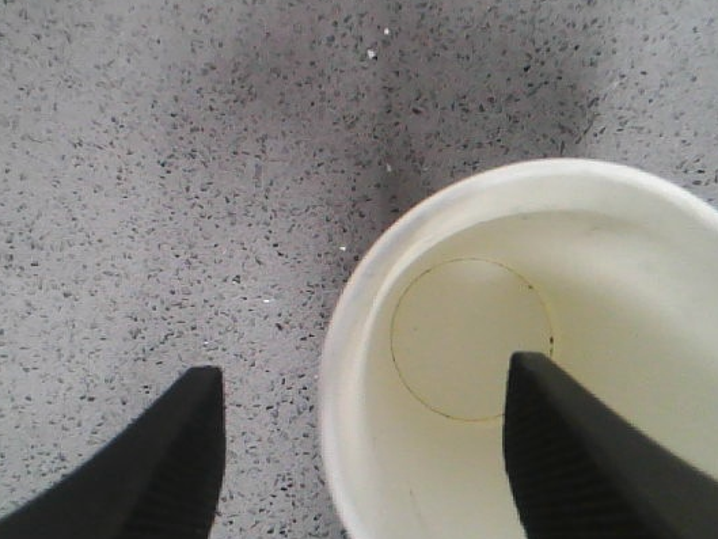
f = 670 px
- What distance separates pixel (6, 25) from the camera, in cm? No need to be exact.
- Estimated at 26 cm.
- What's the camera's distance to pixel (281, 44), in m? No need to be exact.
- Roughly 0.25 m.
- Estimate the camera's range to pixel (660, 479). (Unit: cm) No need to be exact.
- I'd say 8 cm.
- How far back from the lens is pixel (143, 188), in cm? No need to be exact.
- The camera is 25 cm from pixel (143, 188).
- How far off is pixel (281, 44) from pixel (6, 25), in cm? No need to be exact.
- Straight line: 11 cm.
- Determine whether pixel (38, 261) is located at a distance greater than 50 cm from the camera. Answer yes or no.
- No.
